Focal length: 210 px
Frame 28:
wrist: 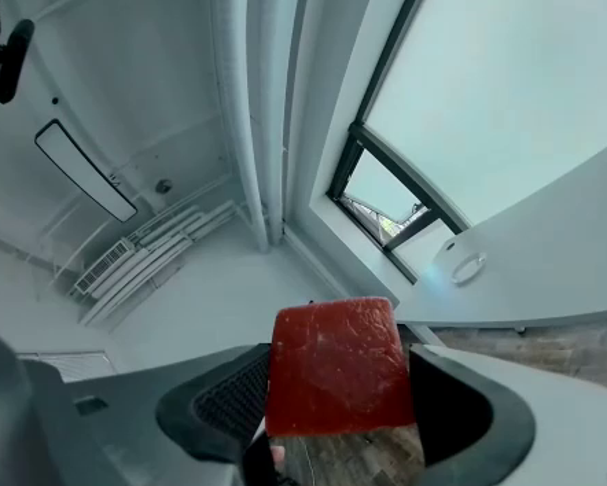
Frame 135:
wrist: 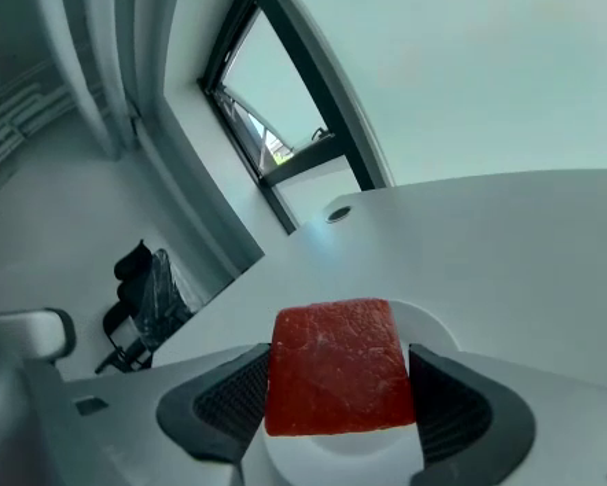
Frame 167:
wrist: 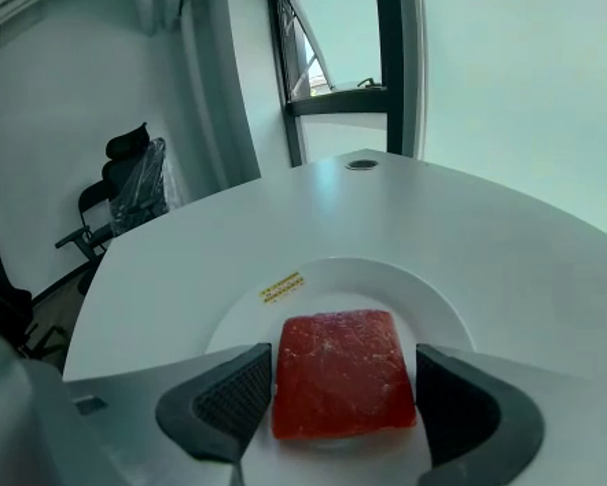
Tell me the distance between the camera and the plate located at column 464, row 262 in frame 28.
I'd estimate 61 cm.
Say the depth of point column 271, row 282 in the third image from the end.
Close to 285 cm.
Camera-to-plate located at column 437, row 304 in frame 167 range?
Looks like 11 cm.
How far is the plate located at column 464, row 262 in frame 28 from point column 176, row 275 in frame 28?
Looks like 329 cm.
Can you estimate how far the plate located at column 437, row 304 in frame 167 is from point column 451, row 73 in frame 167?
75 cm
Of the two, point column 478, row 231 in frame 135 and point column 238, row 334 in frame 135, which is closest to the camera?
The closer one is point column 478, row 231 in frame 135.
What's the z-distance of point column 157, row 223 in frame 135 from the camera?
It's roughly 195 cm from the lens.
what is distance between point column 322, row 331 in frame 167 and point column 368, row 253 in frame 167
Best guess: 10 cm.
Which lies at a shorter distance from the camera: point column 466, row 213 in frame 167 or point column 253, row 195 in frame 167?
Point column 466, row 213 in frame 167 is closer.
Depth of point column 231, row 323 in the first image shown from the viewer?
Around 264 cm.
